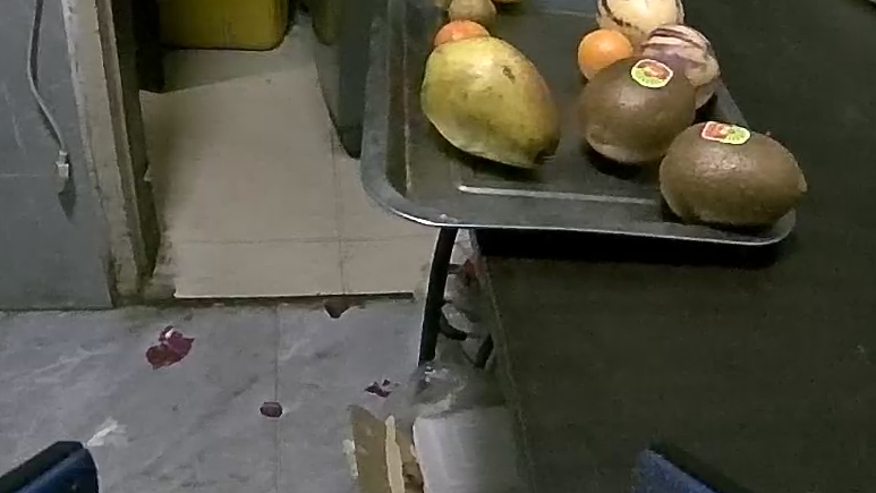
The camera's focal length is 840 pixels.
Is a yellow mango in the frame?
yep

How far away does the metal tray @ (471,202) sit from the point where this was shot? Roughly is fine. Answer in a sentence.
The camera sees the metal tray @ (471,202) at a depth of 38 centimetres.

